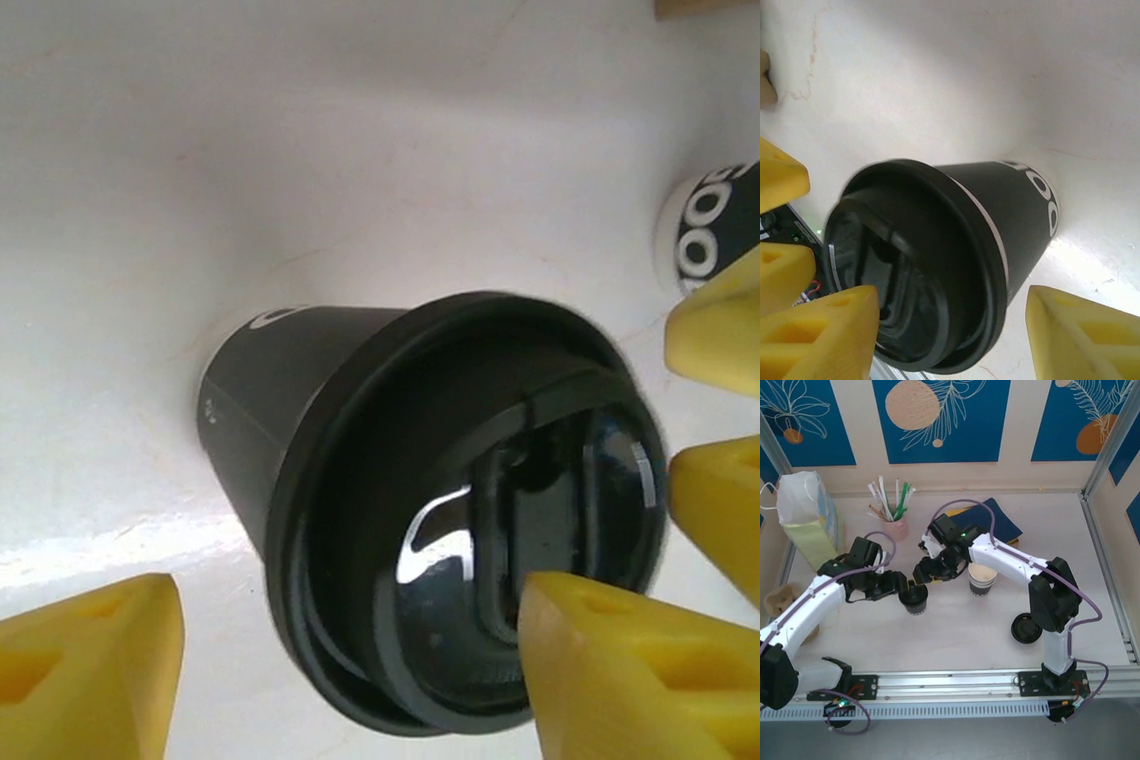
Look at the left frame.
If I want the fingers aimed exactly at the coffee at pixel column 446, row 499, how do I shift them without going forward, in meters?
Right: 0.015 metres and up: 0.010 metres.
